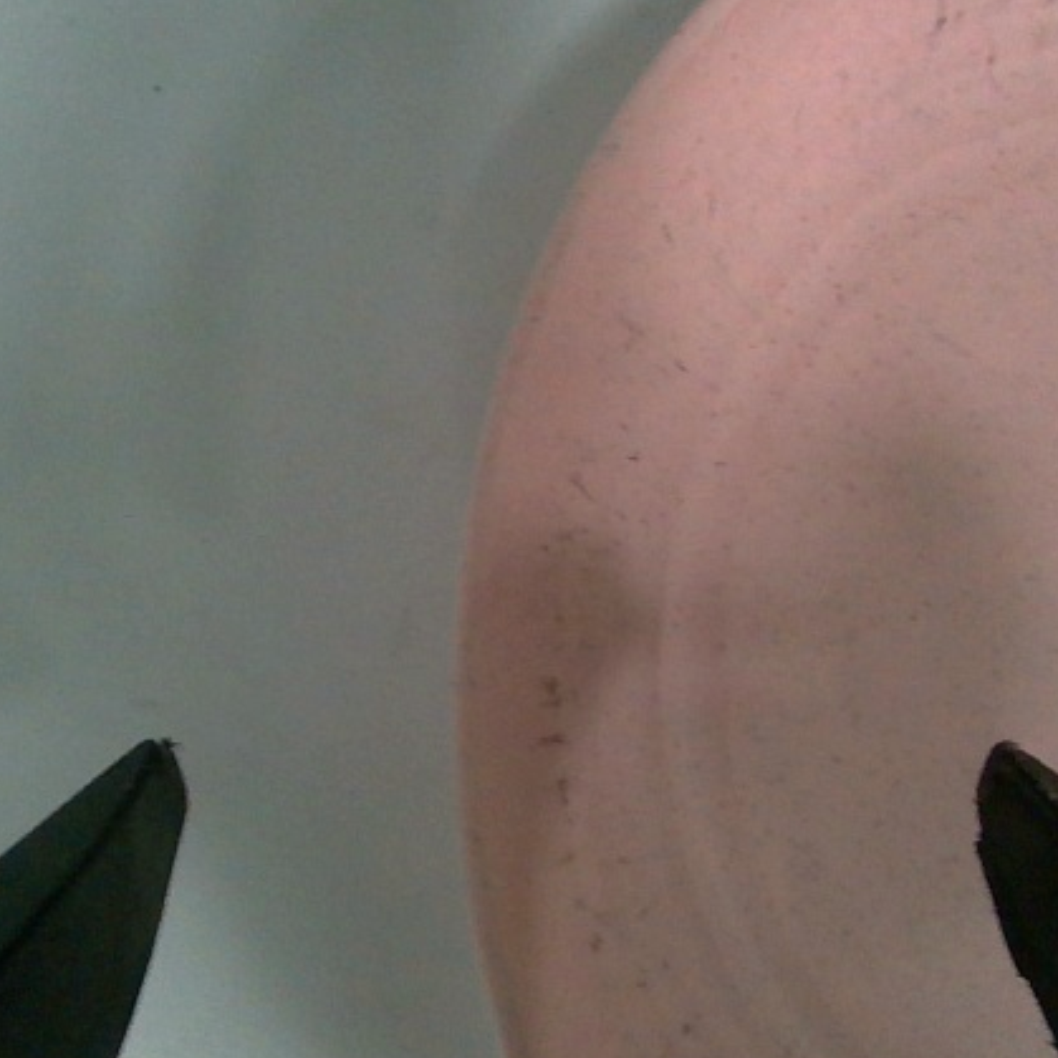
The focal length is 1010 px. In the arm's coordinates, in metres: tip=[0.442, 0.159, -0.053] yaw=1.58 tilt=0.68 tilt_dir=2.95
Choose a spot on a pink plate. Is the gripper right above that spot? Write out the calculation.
Pink plate: at (879, 473)
Where the gripper would land: (519, 738)
Gap right in the image ≈ 0.051 m
Gap up in the image ≈ 0.036 m
Image right, in the arm's axes = (cos(yaw), sin(yaw)) = (cos(1.58), sin(1.58)) = (-0.009, 1.000)
Image up, in the arm's axes = (-sin(yaw), cos(yaw)) = (-1.000, -0.009)
Move = gap right × image right + gap up × image up = 0.051 × (-0.009, 1.000) + 0.036 × (-1.000, -0.009) = (-0.036, 0.051) m
New position = tip + move = (0.442, 0.159) + (-0.036, 0.051) = (0.406, 0.210) m
Length of the move = √((-0.036)² + 0.051²) = 0.062 m
Lined up (within 0.02 m)? 0.062 ≥ 0.02, so no
